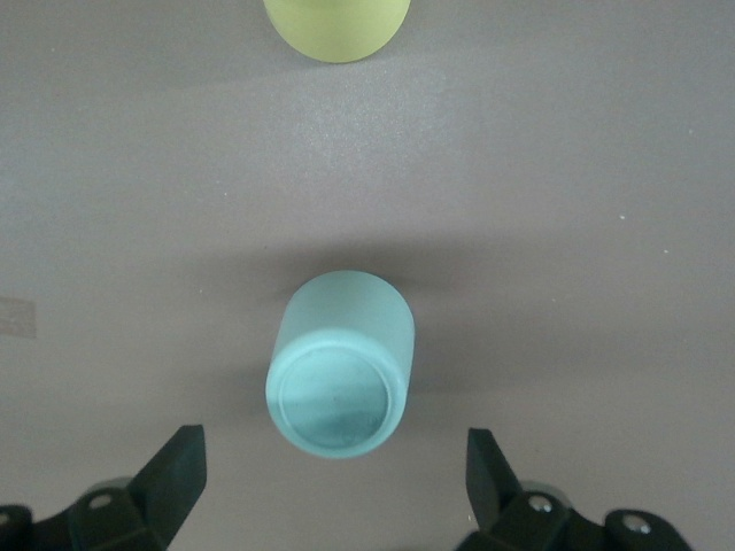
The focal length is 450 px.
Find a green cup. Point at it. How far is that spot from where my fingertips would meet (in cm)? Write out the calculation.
Where the fingertips would meet: at (341, 439), depth ≈ 16.4 cm
Green cup: at (335, 31), depth ≈ 19.7 cm
Ahead = object depth − fingertip depth = 19.7 − 16.4 = 3.3 cm
Right of the fingertips ≈ -0.5 cm
Down from the fingertips ≈ -16.9 cm
Total distance = √(ahead² + right² + down²) = √(3.3² + (-0.5)² + (-16.9)²) = 17.2 cm
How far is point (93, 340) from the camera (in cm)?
25.9
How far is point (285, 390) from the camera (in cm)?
17.5
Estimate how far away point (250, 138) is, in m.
0.236
